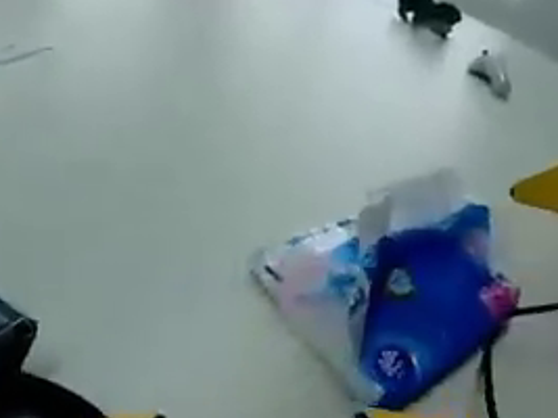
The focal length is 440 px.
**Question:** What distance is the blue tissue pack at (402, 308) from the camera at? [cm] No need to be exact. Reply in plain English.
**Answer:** Along the camera's viewing axis, the blue tissue pack at (402, 308) is 21cm out.

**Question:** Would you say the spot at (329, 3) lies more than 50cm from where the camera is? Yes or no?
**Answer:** Yes

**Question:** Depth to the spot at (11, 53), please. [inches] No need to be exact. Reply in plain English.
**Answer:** The depth of the spot at (11, 53) is 15in.

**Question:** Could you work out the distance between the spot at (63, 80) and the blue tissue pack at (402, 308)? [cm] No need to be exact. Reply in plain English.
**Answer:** In the real scene, the spot at (63, 80) and the blue tissue pack at (402, 308) are separated by 34cm, point to point.

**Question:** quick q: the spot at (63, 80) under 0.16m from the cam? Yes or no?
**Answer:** No

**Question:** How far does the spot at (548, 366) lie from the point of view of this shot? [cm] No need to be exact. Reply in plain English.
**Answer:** The range from the camera to the spot at (548, 366) is 22cm.

